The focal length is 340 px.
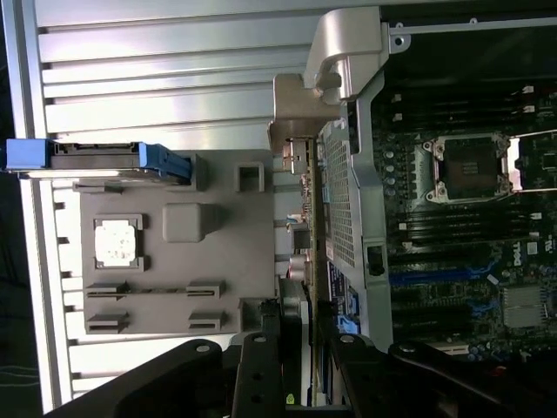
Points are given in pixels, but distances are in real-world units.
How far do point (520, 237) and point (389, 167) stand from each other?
16.6 centimetres

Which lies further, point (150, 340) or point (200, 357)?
point (150, 340)

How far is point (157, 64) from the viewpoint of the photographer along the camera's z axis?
38.9 centimetres

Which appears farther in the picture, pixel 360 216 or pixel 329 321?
pixel 360 216

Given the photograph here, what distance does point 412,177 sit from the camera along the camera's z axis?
373 millimetres

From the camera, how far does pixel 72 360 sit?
1.312 feet

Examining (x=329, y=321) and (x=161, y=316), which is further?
(x=161, y=316)

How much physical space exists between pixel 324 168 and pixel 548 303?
0.30 meters

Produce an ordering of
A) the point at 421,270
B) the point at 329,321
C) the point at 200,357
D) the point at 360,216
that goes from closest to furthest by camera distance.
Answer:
the point at 200,357 → the point at 329,321 → the point at 360,216 → the point at 421,270

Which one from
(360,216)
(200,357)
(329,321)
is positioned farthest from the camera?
(360,216)

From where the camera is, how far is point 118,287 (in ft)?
1.20

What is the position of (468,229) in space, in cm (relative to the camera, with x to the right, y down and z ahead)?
(21.1, 1.8, 37.6)

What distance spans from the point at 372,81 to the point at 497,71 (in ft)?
0.63

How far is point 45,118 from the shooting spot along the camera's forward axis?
389 mm

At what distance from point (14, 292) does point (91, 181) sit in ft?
4.02

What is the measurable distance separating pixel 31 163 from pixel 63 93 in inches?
8.07

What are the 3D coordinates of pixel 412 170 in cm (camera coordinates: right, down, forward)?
(14.8, -4.7, 37.3)

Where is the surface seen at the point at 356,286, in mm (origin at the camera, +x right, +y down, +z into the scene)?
(58, 54, 252)

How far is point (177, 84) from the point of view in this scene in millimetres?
389

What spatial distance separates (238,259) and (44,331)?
0.24 meters

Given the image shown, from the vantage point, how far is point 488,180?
14.76 inches

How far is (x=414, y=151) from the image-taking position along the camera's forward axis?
1.227ft

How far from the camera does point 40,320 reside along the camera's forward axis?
15.50 inches
